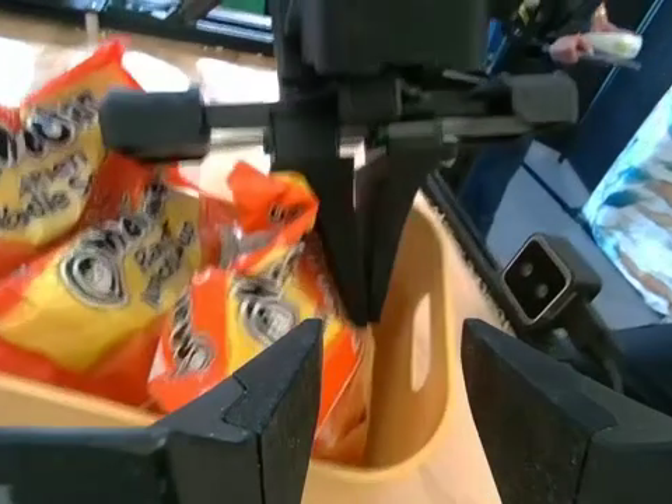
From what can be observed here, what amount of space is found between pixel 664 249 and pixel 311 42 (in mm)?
2362

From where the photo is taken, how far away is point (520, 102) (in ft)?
0.587

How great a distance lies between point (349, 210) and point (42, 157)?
0.112m

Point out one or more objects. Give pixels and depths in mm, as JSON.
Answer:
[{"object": "orange-yellow crinkly ramen packets", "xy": [79, 266], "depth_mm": 139}]

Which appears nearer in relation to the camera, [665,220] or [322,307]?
[322,307]

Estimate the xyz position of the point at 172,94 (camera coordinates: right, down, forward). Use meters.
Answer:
(-0.056, -0.054, 0.156)

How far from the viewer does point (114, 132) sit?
0.152 metres

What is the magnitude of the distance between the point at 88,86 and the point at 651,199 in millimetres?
2500

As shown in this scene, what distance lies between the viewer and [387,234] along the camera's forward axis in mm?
185

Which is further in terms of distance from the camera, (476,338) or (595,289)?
(595,289)

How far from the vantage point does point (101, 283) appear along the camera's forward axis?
0.467ft

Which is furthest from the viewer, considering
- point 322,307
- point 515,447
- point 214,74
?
point 214,74

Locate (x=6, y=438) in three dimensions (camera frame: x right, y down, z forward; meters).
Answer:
(-0.026, 0.015, 0.036)

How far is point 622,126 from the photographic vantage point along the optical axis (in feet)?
8.170

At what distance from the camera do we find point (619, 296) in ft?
6.396

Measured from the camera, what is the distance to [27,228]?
154 mm

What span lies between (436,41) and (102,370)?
0.142 metres

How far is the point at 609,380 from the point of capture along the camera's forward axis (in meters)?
0.243
